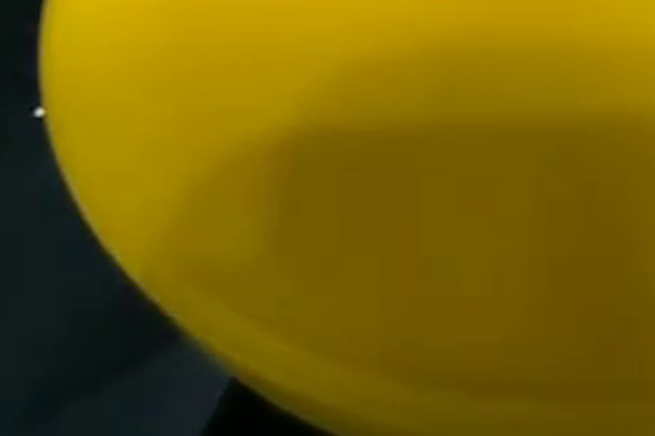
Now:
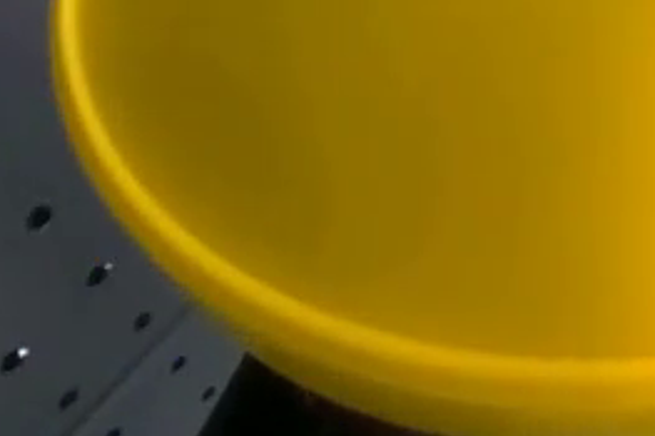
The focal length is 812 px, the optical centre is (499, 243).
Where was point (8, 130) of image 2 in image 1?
out of view
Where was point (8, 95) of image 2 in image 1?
out of view
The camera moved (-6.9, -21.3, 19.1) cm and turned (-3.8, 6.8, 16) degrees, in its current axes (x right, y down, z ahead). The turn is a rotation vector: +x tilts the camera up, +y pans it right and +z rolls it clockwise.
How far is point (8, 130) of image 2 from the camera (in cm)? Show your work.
In image 1: out of view, so can't triangulate
Estimated depth ≈ 17.3 cm
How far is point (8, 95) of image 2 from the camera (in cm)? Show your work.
In image 1: out of view, so can't triangulate
Estimated depth ≈ 16.9 cm
